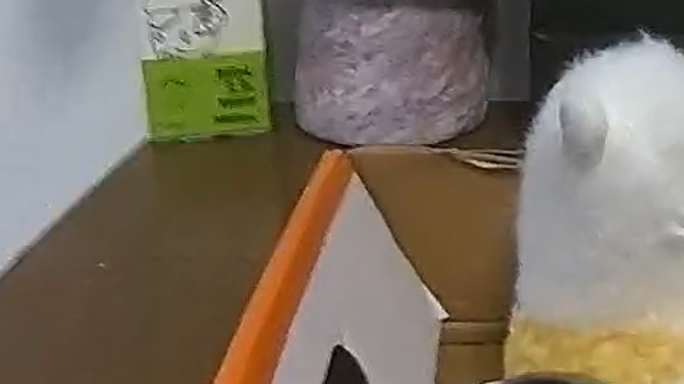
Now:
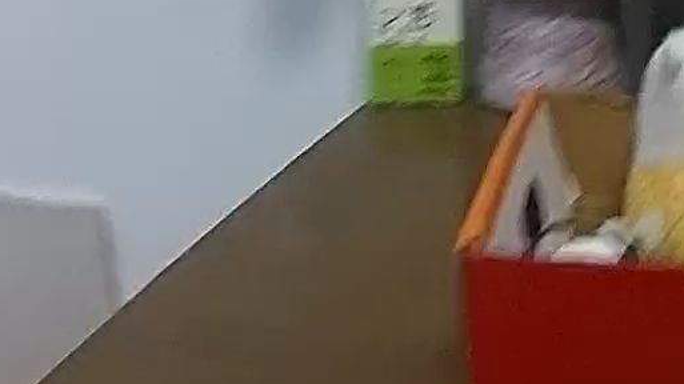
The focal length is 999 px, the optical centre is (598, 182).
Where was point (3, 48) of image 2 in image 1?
out of view
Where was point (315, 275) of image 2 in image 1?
out of view
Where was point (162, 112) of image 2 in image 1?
out of view
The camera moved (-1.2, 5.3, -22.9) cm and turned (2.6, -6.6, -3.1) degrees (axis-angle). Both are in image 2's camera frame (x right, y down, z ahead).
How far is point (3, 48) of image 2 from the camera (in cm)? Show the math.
Match in image 1: out of view, so can't triangulate
Estimated depth ~ 93.7 cm
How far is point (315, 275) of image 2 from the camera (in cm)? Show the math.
Match in image 1: out of view, so can't triangulate
Estimated depth ~ 48.6 cm
